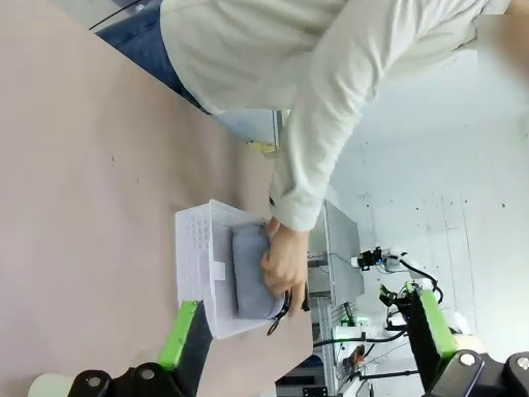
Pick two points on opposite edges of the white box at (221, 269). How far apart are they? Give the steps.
Physical span: about 21.4 cm
Edges: (216, 200), (226, 336)
Span in the image = sqrt((226 - 216)^2 + (336 - 200)^2) = 136 px
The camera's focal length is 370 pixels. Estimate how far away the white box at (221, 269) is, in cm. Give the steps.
Depth = focal length * physical span / span in the image = 370 * 21.4 / 136 = 58.2 cm
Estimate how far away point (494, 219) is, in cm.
307.5
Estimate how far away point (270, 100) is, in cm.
74.9
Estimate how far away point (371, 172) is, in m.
3.582
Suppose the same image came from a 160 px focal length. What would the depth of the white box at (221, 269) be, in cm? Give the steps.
Depth = focal length * physical span / span in the image = 160 * 21.4 / 136 = 25.2 cm
